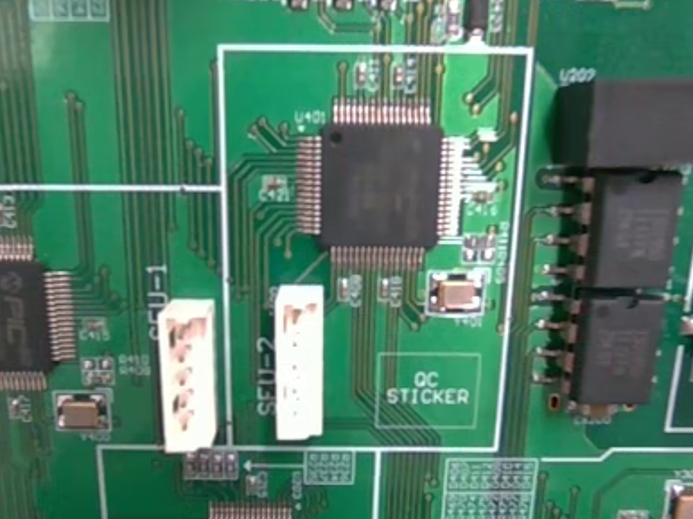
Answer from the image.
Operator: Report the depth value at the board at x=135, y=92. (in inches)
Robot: About 2.2 inches.
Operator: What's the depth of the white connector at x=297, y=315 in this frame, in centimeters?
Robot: Its depth is about 6.0 centimeters.
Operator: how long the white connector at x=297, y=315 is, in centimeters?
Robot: Probably 1.3 centimeters.
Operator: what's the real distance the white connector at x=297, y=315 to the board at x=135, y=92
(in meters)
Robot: Estimated: 0.022 meters.
